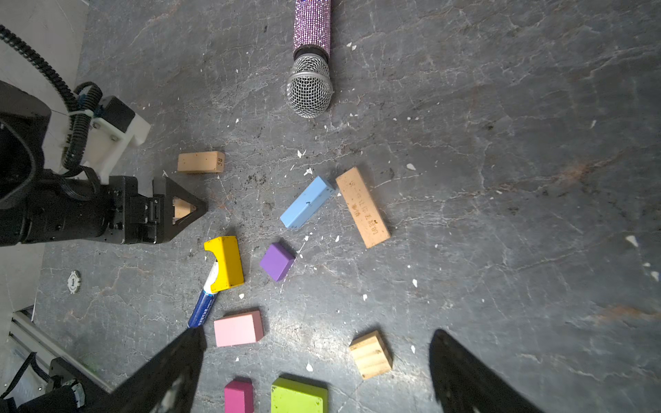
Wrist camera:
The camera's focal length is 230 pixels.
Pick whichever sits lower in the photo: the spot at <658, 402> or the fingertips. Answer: the spot at <658, 402>
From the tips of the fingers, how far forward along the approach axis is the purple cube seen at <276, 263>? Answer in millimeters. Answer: 144
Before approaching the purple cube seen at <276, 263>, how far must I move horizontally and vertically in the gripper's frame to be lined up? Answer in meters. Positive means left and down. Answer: 0.043, 0.082
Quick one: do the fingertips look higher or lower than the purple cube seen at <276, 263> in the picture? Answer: lower
